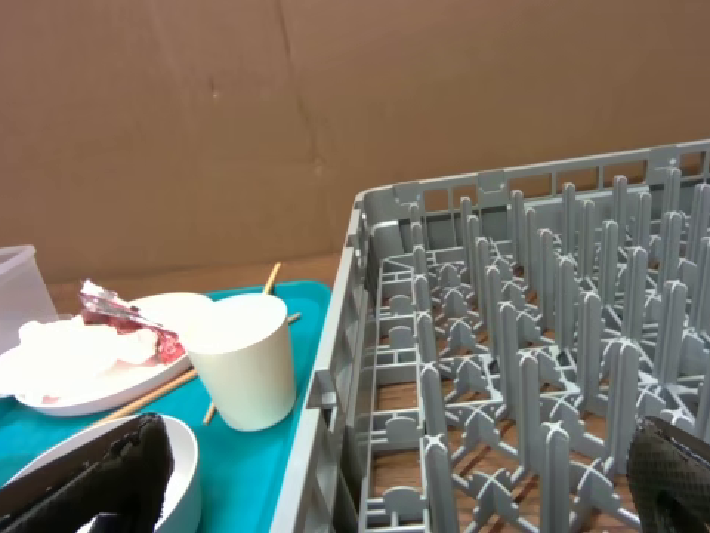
**At a 33 mm opening, is the white cup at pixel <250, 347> too wide for the gripper fingers?**
yes

**To get the grey dish rack at pixel <613, 296> over to the white cup, would it have to go right or left in the image?**
left

